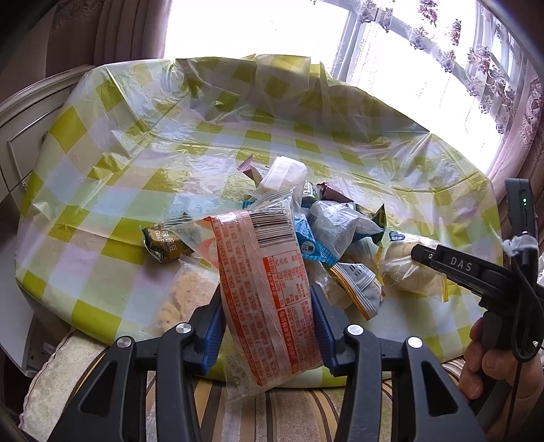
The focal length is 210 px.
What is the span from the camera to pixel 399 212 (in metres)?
0.333

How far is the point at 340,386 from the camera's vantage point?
137 mm

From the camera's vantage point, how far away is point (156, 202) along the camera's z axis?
0.758 ft

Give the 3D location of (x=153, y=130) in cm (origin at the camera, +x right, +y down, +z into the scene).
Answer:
(-22.7, -20.7, 33.3)

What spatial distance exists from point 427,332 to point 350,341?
0.205m

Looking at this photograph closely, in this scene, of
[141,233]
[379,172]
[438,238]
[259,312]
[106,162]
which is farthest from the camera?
[379,172]

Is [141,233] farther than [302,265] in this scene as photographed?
Yes

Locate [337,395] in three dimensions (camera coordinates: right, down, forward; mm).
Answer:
(56, 129, 125)

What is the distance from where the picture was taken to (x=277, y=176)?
0.207 meters

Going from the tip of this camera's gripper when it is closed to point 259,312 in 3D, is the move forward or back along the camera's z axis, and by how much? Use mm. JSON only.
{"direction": "back", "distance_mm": 40}

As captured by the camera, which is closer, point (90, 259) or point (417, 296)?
point (90, 259)

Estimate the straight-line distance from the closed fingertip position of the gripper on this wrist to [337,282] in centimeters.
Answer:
7.7

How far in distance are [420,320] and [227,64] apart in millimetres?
670

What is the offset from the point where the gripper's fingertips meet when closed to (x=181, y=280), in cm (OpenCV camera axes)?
(-7.0, 0.2, 2.7)

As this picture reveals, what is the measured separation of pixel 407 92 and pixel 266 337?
3.064 ft

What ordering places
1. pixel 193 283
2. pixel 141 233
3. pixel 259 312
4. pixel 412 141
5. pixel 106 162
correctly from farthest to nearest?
pixel 412 141, pixel 106 162, pixel 141 233, pixel 193 283, pixel 259 312

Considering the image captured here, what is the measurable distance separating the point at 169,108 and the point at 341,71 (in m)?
0.628

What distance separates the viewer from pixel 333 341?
2.73 inches

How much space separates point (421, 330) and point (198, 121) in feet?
1.836

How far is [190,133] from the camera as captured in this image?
0.379 meters

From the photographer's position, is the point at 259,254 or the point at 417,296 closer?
the point at 259,254

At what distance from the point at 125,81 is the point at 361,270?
489 millimetres

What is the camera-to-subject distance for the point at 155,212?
8.69 inches

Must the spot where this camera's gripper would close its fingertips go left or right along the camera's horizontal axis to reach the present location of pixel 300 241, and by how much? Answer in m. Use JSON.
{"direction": "right", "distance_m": 0.029}

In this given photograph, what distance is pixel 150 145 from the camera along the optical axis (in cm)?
31.4

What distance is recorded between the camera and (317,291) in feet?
0.337

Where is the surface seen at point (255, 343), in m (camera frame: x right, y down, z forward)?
(-0.006, 0.050, 0.088)
